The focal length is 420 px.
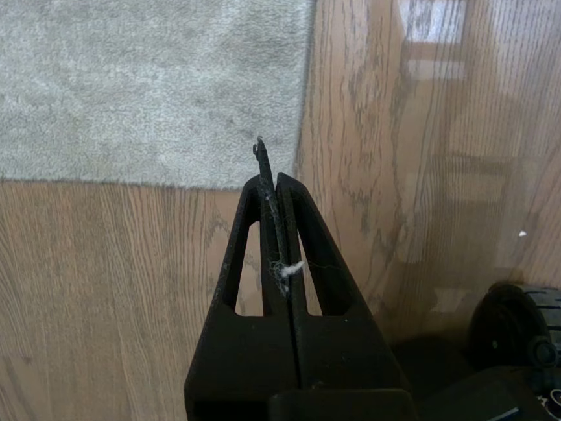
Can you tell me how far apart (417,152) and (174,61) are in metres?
0.286

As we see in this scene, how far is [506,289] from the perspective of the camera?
53.9 centimetres

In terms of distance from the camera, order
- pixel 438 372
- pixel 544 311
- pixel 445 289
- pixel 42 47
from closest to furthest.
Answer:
pixel 42 47, pixel 544 311, pixel 438 372, pixel 445 289

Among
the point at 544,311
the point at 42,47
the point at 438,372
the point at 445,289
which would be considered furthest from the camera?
the point at 445,289

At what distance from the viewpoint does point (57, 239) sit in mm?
511

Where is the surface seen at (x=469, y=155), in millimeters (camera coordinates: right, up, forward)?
(211, 62, 496)

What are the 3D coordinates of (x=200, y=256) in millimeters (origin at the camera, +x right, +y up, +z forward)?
(-104, -60, 533)

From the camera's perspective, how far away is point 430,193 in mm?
514

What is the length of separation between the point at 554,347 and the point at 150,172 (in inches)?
18.20

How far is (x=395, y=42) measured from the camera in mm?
440

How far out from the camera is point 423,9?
1.406ft

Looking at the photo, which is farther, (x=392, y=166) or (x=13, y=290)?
(x=13, y=290)

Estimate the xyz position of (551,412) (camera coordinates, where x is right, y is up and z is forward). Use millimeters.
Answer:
(222, -167, 368)

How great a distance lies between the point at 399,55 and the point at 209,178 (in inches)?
9.32

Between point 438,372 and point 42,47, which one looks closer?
point 42,47

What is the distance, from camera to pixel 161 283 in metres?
0.546

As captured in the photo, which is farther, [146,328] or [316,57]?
[146,328]

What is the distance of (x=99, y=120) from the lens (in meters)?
0.440

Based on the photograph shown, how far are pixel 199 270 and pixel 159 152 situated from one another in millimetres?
170

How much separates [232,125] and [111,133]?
0.442ft

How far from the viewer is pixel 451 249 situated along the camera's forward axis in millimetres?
548

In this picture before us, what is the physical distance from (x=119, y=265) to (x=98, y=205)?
0.088m

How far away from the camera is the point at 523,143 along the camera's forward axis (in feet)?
1.621
